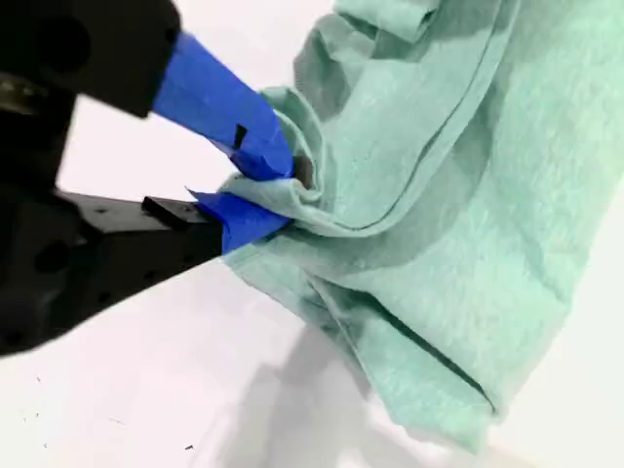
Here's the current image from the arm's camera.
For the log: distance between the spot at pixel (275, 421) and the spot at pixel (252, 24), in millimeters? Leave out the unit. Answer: 240
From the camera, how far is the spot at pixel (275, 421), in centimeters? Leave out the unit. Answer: 18.9
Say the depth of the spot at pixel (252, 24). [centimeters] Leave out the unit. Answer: 25.7
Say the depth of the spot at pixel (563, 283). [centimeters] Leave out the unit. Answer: 12.6
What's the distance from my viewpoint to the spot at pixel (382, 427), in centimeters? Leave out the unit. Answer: 16.1
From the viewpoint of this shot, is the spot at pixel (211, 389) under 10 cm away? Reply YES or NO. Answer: NO.
